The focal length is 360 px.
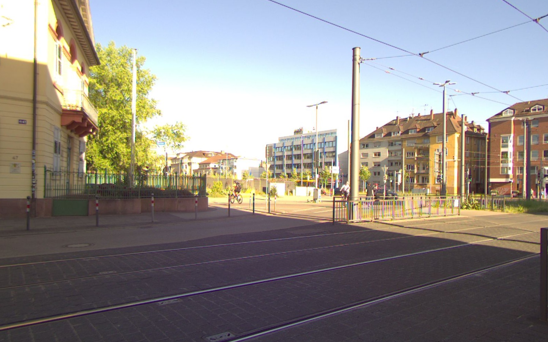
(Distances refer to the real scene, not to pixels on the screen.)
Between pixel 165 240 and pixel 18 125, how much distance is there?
8.91 meters

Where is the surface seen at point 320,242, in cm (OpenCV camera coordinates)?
(110, 164, 869)

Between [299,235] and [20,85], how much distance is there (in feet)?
38.2

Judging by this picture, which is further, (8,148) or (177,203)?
(177,203)

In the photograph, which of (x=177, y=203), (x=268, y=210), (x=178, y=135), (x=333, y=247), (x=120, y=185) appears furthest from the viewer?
(x=178, y=135)

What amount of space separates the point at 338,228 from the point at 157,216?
7.16m

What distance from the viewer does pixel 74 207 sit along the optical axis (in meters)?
14.1

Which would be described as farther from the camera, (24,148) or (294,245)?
(24,148)

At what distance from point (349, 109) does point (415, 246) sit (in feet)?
22.8

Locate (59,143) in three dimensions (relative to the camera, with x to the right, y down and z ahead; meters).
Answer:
(-9.85, -1.22, 15.98)

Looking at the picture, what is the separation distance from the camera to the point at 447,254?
7594 millimetres

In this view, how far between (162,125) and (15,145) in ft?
153

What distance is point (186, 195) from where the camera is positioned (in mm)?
18609

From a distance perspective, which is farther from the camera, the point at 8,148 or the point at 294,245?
the point at 8,148

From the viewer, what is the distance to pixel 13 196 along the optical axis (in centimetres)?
1279

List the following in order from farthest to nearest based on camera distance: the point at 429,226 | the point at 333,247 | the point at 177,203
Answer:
the point at 177,203
the point at 429,226
the point at 333,247

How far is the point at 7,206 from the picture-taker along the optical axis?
12629 millimetres

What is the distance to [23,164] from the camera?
512 inches

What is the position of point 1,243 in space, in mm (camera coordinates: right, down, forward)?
(-6250, 1597, 7839)

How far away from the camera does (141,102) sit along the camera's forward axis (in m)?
50.3

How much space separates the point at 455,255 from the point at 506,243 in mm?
2732

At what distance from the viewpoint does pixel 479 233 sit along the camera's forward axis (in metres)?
10.8

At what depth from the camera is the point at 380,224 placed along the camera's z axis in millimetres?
12580
